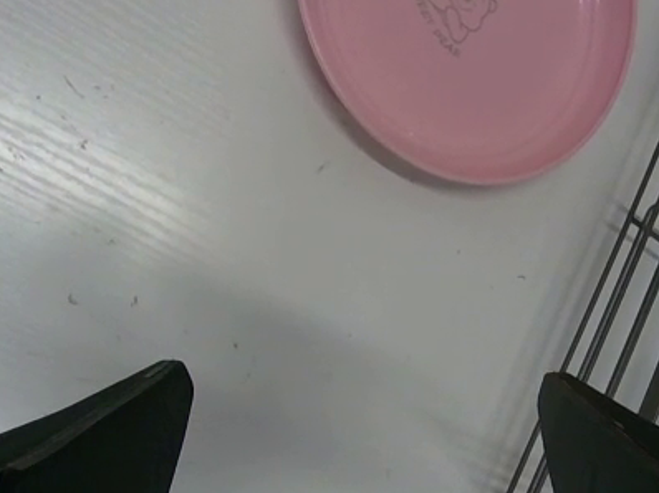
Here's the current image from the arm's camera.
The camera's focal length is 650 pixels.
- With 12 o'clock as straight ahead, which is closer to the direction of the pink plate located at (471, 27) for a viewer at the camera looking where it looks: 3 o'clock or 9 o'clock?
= 3 o'clock
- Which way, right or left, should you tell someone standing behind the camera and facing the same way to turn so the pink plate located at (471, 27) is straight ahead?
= right
